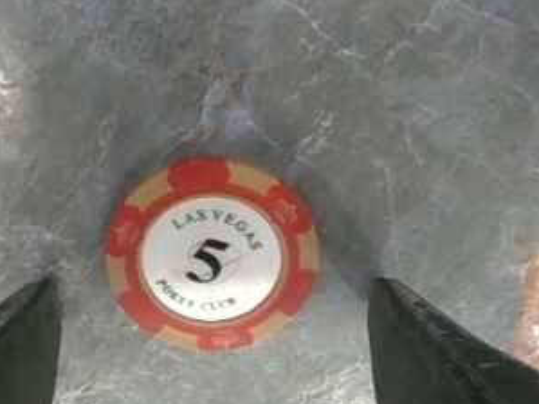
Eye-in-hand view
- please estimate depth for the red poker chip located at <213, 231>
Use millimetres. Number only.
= 145
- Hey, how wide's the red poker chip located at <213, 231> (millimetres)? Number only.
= 39
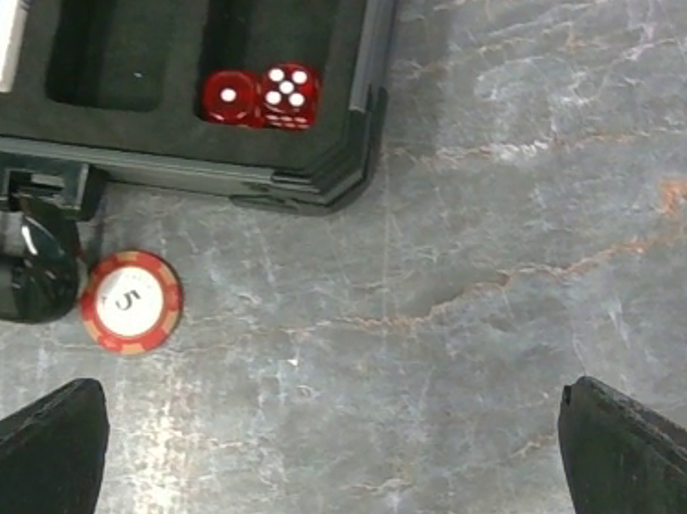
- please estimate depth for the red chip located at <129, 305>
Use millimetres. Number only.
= 304
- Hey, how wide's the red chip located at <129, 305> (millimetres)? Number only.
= 40
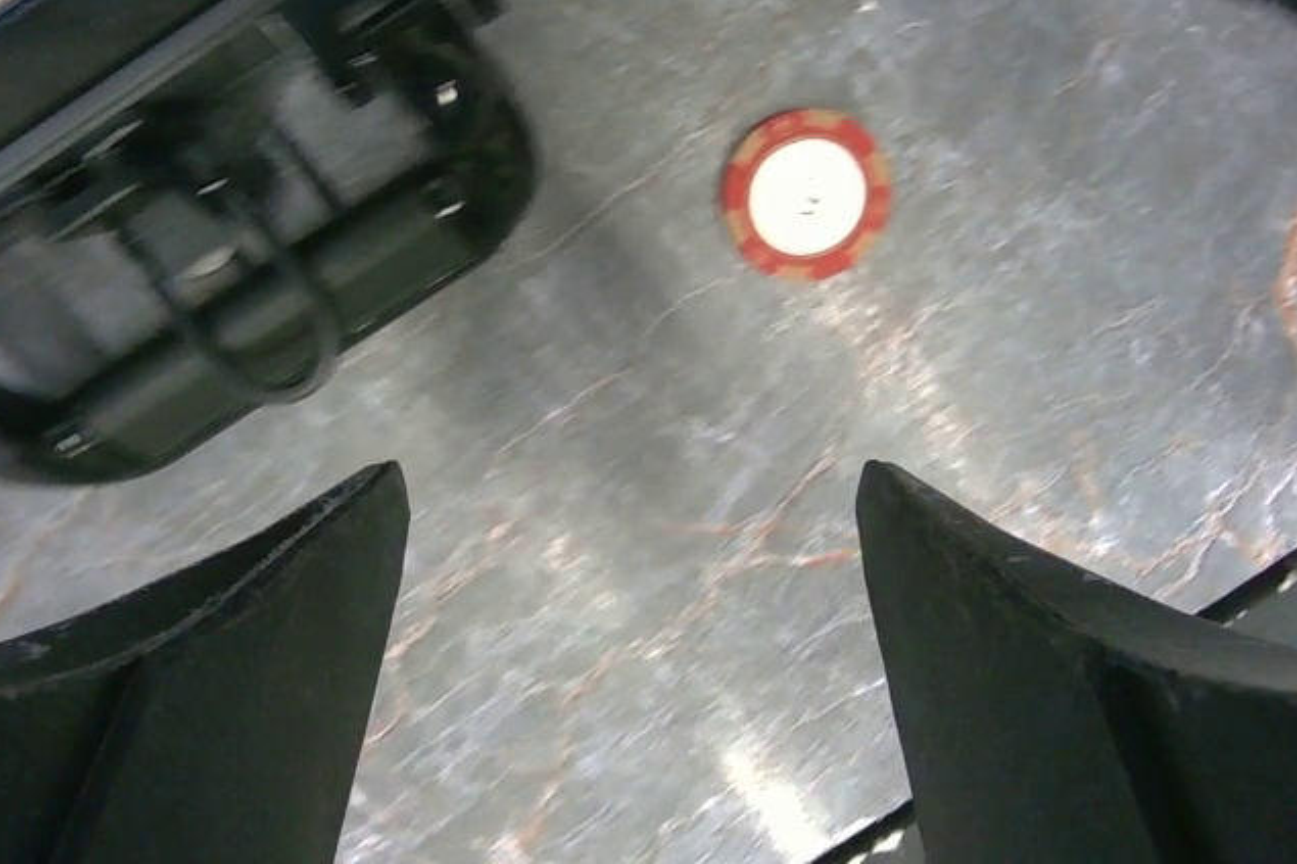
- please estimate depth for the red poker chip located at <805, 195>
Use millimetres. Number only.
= 207
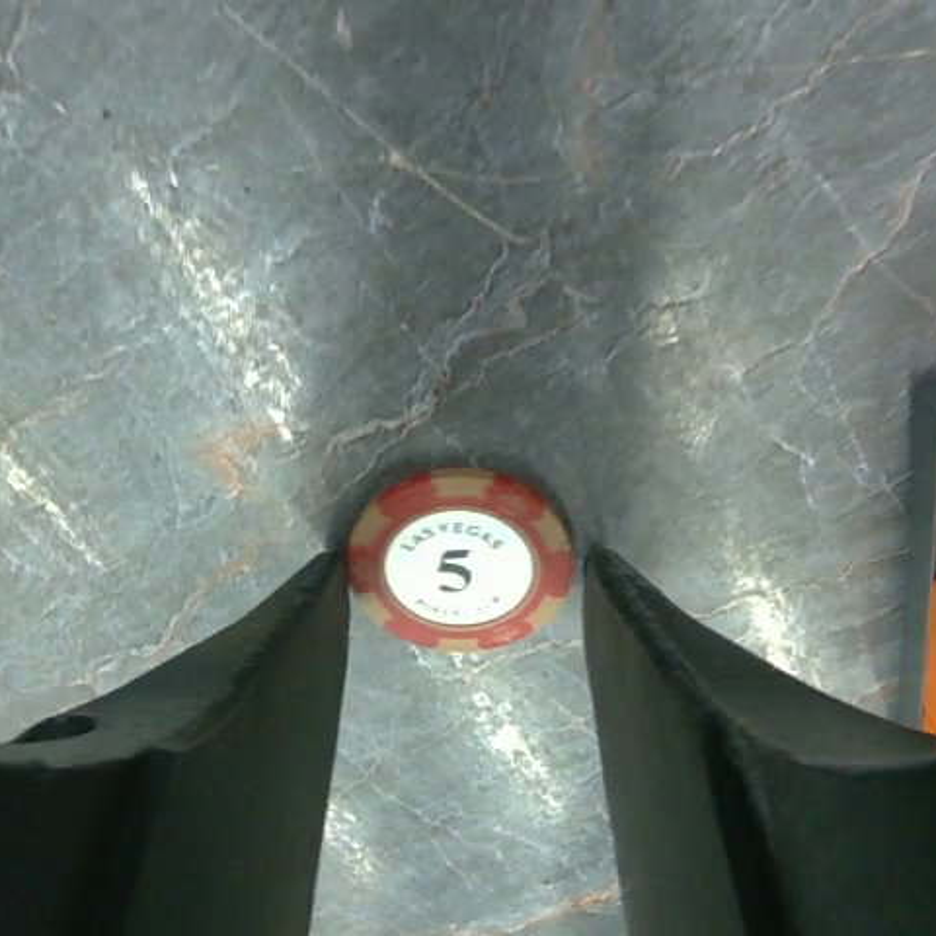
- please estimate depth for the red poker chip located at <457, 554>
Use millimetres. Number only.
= 144
